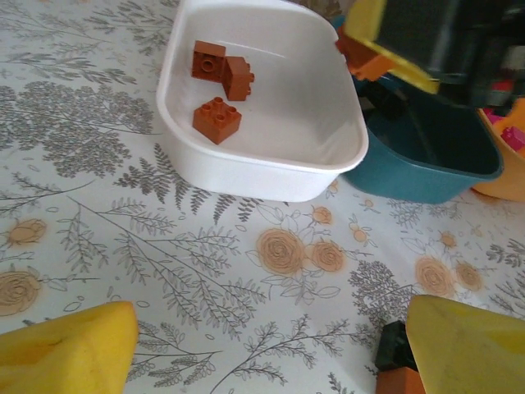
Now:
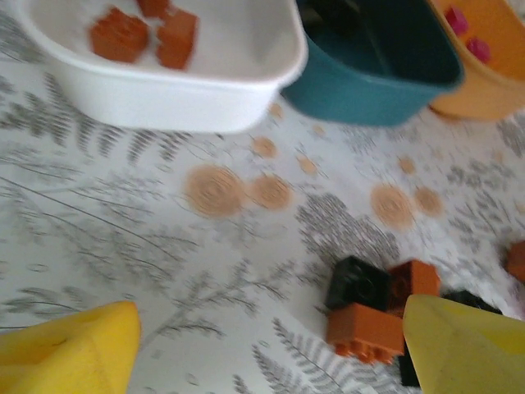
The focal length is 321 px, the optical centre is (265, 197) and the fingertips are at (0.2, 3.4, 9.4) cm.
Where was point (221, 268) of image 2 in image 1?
[285, 321]
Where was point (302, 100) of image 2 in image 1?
[355, 176]
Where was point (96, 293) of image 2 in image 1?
[184, 330]
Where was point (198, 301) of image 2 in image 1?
[265, 348]
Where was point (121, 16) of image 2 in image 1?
[221, 104]
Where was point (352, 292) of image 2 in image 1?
[401, 356]
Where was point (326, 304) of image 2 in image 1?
[375, 364]
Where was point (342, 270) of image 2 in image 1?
[389, 333]
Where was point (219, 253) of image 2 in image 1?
[283, 306]
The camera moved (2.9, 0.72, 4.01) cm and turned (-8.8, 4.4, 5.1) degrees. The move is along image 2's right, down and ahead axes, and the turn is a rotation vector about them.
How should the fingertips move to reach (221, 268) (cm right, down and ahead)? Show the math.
Match in image 1: (285, 321)
Lens distortion: small
Without the rotation = (285, 321) rotated by (8.8, -4.4, -5.1) degrees = (268, 266)
Shift in x = 268 - 221 = 47 px
Pixels from centre = 268 - 265 = 3 px
Depth = (focal length * move right - pixels from centre * move ahead) / shift = (321 * 2.9 - 3 * 4.01) / 47 = (930.9 - 12.03) / 47 = 918.87 / 47 = 19.6 cm
Right of the camera = (x - centre x) * depth / focal length = (221 - 265) * 19.6 / 321 = -2.7 cm
Down from the camera = (y - centre y) * depth / focal length = (268 - 197) * 19.6 / 321 = 4.3 cm
Offset = (right, down, depth) - fingertips = (-2.7, 4.3, 19.6) - (0.2, 3.4, 9.4) = (-2.9, 0.9, 10.2) cm
Would closing now pinch that exact spot? no
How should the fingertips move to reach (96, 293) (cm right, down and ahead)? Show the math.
Match in image 1: (184, 330)
Lens distortion: small
Without the rotation = (184, 330) rotated by (8.8, -4.4, -5.1) degrees = (172, 285)
Shift in x = 172 - 96 = 76 px
Pixels from centre = 172 - 265 = -93 px
Depth = (focal length * move right - pixels from centre * move ahead) / shift = (321 * 2.9 - (-93) * 4.01) / 76 = (930.9 - (-372.93)) / 76 = 1303.83 / 76 = 17.2 cm
Right of the camera = (x - centre x) * depth / focal length = (96 - 265) * 17.2 / 321 = -9.1 cm
Down from the camera = (y - centre y) * depth / focal length = (293 - 197) * 17.2 / 321 = 5.1 cm
Offset = (right, down, depth) - fingertips = (-9.1, 5.1, 17.2) - (0.2, 3.4, 9.4) = (-9.3, 1.7, 7.8) cm
Would closing now pinch that exact spot? no
